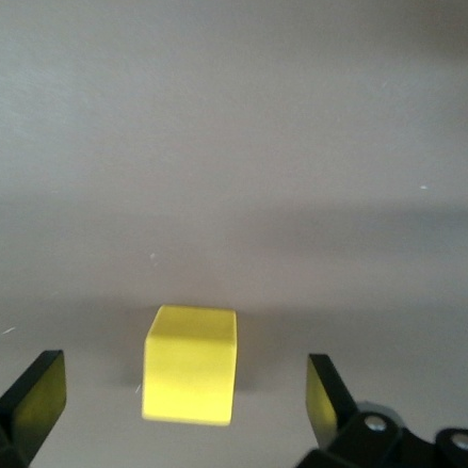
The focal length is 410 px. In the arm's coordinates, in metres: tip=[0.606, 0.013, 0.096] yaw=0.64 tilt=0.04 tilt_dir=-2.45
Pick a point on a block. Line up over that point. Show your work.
Block: pixel (191, 364)
Going straight down, the gripper lands at: (204, 288)
Offset right in the image ≈ -0.005 m
Offset up in the image ≈ -0.028 m
Image right, in the arm's axes = (cos(yaw), sin(yaw)) = (cos(0.64), sin(0.64)) = (0.802, 0.597)
Image up, in the arm's axes = (-sin(yaw), cos(yaw)) = (-0.597, 0.802)
Move = offset right * image right + offset up * image up = -0.005 * (0.802, 0.597) + (-0.028) * (-0.597, 0.802) = (0.013, -0.025) m
New position = tip + move = (0.606, 0.013) + (0.013, -0.025) = (0.619, -0.012) m
Distance to move = sqrt(0.013^2 + (-0.025)^2) = 0.028 m
Lined up before moving (within 0.02 m)? 0.028 >= 0.02, so no
